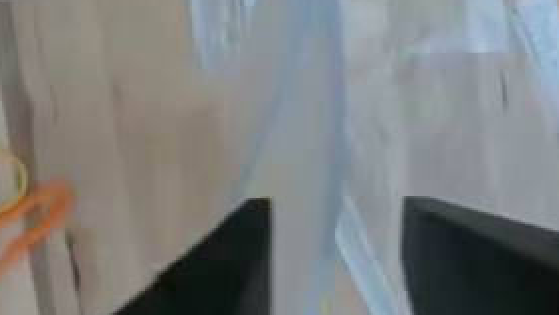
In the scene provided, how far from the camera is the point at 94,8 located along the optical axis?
0.268m

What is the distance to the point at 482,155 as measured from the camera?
31.8 cm

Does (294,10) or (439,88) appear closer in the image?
(294,10)

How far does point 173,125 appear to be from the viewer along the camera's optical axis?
281mm

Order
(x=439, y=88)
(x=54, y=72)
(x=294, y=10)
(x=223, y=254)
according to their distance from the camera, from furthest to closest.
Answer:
(x=439, y=88), (x=294, y=10), (x=54, y=72), (x=223, y=254)

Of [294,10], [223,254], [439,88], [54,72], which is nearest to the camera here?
[223,254]

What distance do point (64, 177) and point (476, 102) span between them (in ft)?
0.643

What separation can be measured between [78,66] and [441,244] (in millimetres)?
216

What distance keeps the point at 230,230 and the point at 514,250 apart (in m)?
0.037

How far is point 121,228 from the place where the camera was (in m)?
0.280

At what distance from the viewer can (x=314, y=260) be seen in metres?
0.302

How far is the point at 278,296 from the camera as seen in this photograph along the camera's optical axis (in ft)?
0.983

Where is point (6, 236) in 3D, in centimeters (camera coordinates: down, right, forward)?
(3.3, -11.4, 26.9)

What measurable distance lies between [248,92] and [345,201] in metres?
0.069

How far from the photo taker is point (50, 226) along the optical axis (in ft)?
0.894

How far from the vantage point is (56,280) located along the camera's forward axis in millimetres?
275

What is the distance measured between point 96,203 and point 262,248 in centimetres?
20.6

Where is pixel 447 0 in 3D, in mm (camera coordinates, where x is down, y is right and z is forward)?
(-76, 81, 306)

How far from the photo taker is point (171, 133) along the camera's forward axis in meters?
0.281

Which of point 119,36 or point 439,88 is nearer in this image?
point 119,36

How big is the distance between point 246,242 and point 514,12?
0.274 metres

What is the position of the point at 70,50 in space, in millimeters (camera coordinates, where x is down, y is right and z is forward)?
(-45, -89, 267)
